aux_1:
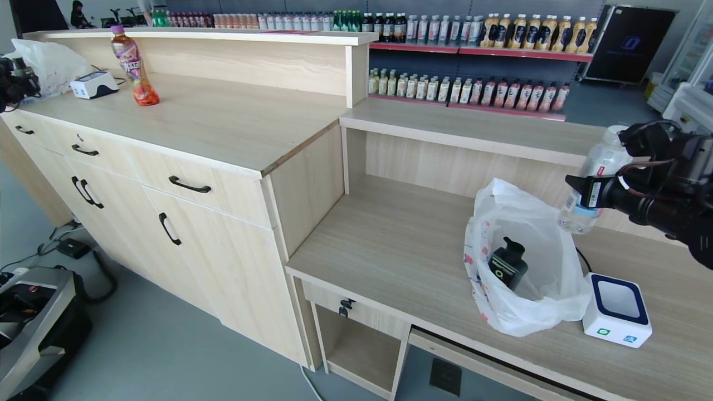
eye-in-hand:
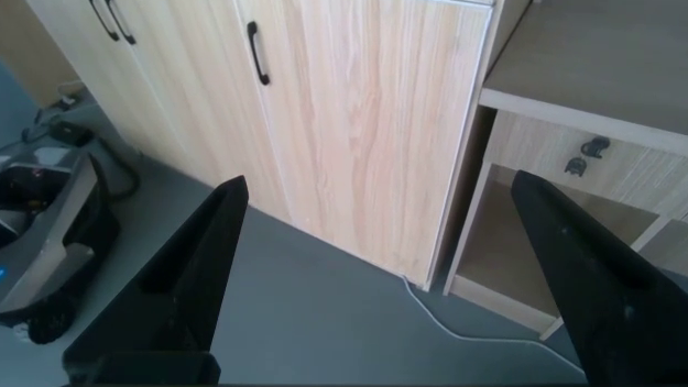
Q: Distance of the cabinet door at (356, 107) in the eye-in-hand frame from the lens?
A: 61.4 cm.
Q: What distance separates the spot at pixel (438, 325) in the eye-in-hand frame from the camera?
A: 90.5 cm.
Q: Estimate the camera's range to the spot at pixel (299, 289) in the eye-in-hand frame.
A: 96.2 cm.
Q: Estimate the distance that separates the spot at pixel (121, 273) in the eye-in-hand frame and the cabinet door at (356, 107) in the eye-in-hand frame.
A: 81.5 cm.
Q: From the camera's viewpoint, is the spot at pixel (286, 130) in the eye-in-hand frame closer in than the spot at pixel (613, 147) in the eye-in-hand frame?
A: No.
